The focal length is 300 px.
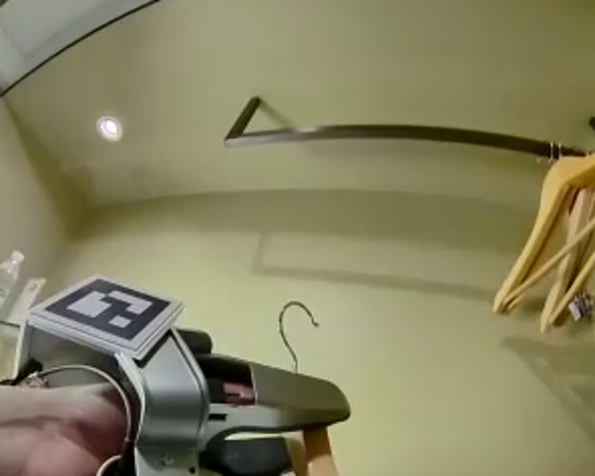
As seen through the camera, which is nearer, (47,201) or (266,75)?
(266,75)

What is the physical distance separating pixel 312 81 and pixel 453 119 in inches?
12.79

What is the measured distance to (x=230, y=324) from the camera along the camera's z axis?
655 mm

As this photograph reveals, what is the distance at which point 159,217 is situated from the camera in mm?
991

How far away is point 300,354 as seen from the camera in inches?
22.82

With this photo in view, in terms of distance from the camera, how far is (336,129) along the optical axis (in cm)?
58.9

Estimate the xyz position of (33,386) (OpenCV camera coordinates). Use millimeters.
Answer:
(-125, 60, 100)

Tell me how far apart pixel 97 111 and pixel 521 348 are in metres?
1.239

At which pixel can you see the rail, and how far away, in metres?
(423, 135), 0.555 metres

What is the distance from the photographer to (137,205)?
1.080 m

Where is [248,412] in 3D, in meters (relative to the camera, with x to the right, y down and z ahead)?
(-0.022, 0.079, 0.123)

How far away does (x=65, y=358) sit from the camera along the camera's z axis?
0.365ft

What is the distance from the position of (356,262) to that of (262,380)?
605mm

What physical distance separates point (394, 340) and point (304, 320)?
0.192m

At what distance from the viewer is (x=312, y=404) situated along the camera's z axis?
0.465 ft

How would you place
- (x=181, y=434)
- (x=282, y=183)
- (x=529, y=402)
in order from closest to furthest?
(x=181, y=434) → (x=529, y=402) → (x=282, y=183)

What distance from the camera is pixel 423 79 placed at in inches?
26.13

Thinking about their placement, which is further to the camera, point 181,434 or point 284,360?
point 284,360
